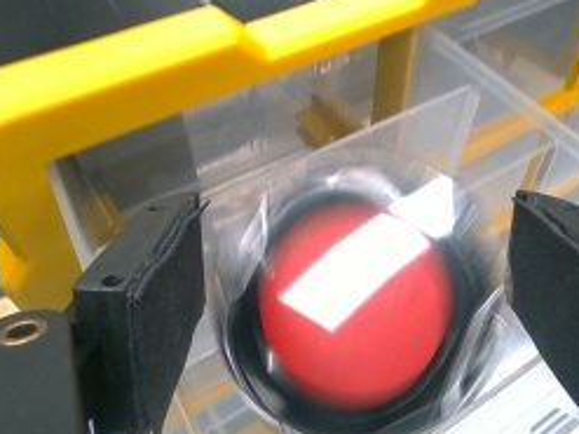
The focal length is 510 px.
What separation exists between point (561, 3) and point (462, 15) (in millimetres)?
75

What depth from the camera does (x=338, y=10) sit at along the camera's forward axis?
0.14 meters

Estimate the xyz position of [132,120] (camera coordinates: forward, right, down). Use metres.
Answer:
(0.124, -0.038, -0.024)

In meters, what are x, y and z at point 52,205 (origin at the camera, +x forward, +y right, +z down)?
(0.128, -0.059, -0.003)

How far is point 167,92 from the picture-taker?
0.409 feet

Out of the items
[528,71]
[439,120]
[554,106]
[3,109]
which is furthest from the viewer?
[554,106]

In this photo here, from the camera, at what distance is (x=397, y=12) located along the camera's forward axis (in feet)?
0.48

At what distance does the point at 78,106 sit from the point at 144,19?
31mm

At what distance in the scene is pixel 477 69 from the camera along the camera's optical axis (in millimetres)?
149

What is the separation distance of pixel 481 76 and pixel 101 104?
0.349 feet

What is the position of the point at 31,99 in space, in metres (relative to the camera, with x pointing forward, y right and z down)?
(0.110, -0.056, -0.025)

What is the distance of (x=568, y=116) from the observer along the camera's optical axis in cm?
27.9

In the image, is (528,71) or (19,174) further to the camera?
(528,71)

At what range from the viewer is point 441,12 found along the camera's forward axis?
0.518 feet

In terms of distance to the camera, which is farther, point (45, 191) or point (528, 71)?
point (528, 71)

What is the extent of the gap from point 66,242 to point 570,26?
0.754 feet

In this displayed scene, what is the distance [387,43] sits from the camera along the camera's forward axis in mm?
168

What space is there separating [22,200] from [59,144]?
0.057 ft

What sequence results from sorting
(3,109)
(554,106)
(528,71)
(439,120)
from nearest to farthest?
1. (3,109)
2. (439,120)
3. (528,71)
4. (554,106)

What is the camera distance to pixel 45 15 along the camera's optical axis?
13.1 cm

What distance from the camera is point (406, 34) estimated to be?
0.539 feet

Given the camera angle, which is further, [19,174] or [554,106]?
[554,106]

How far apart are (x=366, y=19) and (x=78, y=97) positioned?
0.268 feet
